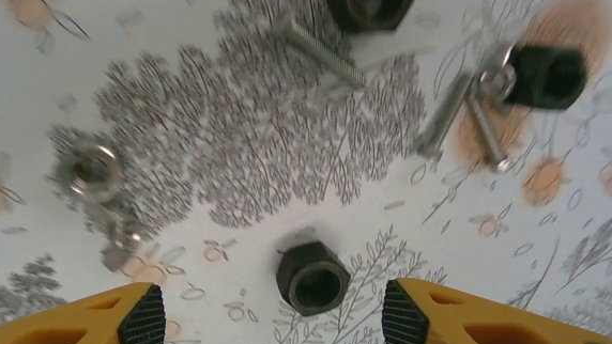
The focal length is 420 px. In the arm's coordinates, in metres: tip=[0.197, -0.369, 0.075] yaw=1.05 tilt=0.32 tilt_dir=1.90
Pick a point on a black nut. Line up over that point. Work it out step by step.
Black nut: pixel (312, 279)
Going straight down, the gripper lands at: (237, 209)
Error right in the picture ≈ 0.028 m
Error up in the picture ≈ -0.030 m
Picture right, in the arm's axes = (cos(yaw), sin(yaw)) = (cos(1.05), sin(1.05)) = (0.498, 0.867)
Picture up, in the arm's axes = (-sin(yaw), cos(yaw)) = (-0.867, 0.498)
Move = error right × picture right + error up × picture up = 0.028 × (0.498, 0.867) + (-0.030) × (-0.867, 0.498) = (0.040, 0.009) m
New position = tip + move = (0.197, -0.369) + (0.040, 0.009) = (0.237, -0.360) m
Length of the move = √(0.040² + 0.009²) = 0.041 m
Already lined up (within 0.02 m)? 0.041 ≥ 0.02, so no
